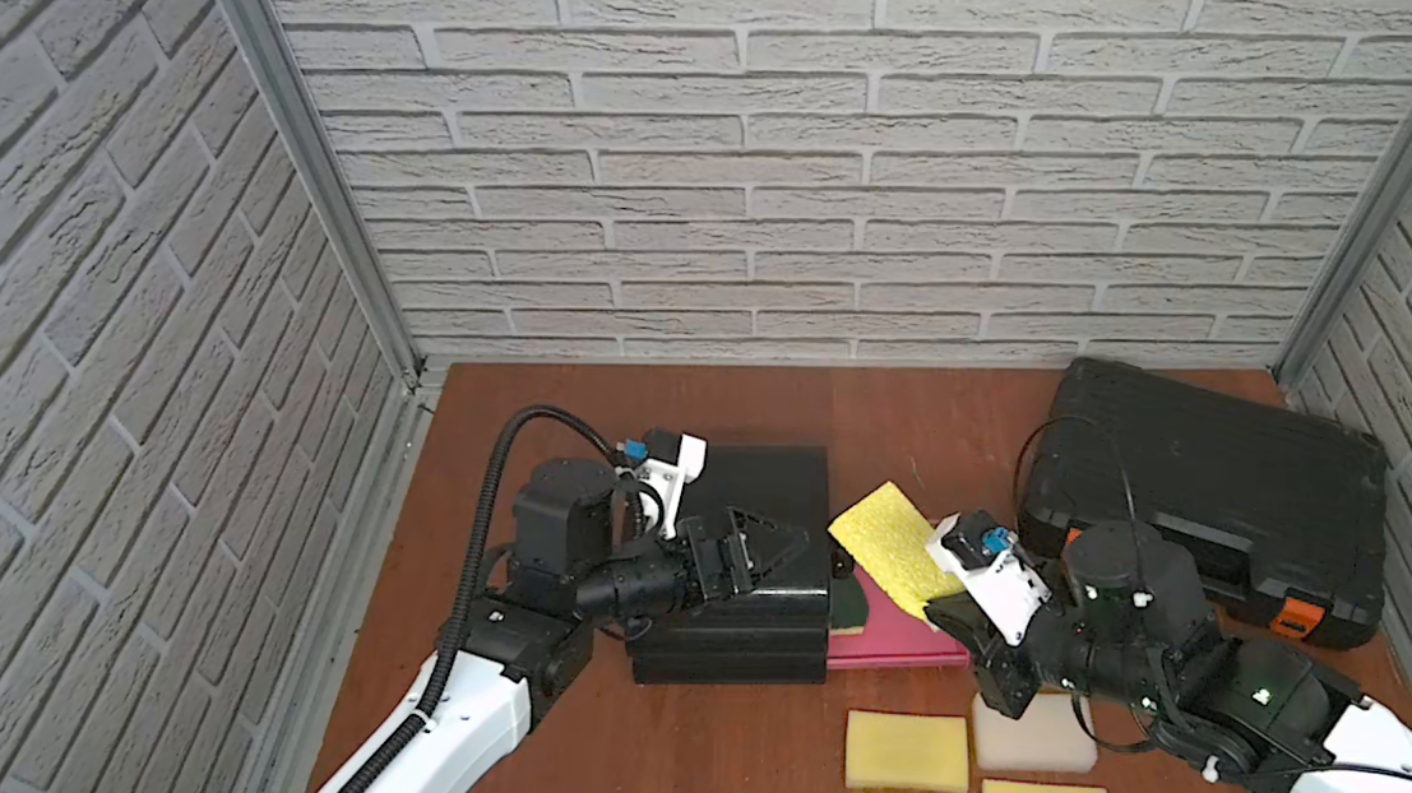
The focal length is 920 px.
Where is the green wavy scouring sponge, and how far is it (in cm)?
(847, 616), 96.1 cm
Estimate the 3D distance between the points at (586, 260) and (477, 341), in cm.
21.8
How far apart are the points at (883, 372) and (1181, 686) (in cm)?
75.4
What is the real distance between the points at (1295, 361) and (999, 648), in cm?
84.4
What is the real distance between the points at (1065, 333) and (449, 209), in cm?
78.9
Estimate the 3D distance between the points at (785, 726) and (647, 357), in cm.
56.6
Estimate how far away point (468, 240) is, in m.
1.128
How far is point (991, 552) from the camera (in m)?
0.607
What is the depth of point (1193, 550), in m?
0.990
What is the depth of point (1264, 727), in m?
0.503
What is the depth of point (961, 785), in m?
0.871
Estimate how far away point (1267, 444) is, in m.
1.054
